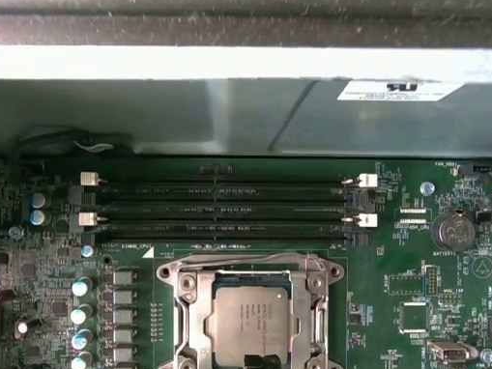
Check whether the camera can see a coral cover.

No.

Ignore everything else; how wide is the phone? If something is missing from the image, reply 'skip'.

skip

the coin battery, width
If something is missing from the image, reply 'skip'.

23 mm.

